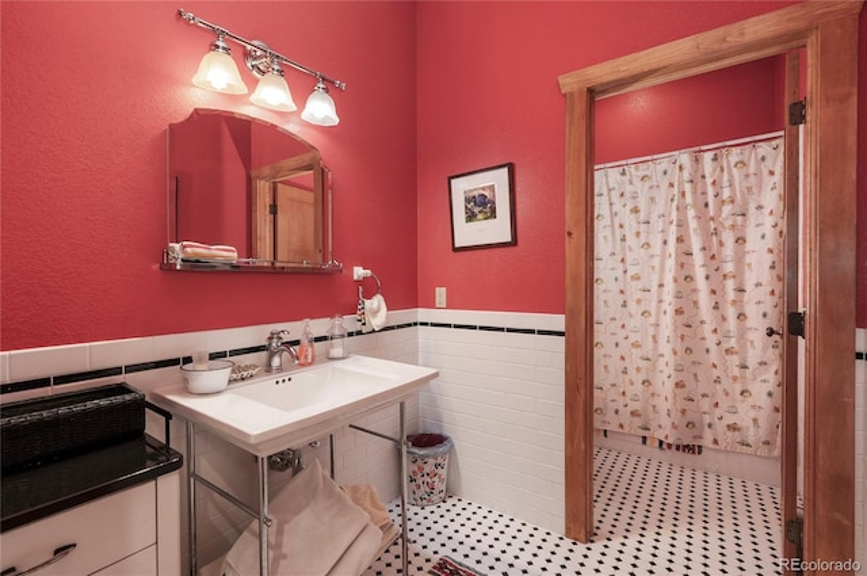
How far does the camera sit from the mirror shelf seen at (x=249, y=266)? 152 centimetres.
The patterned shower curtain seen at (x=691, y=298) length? 154 centimetres.
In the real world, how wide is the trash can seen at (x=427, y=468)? 18 centimetres.
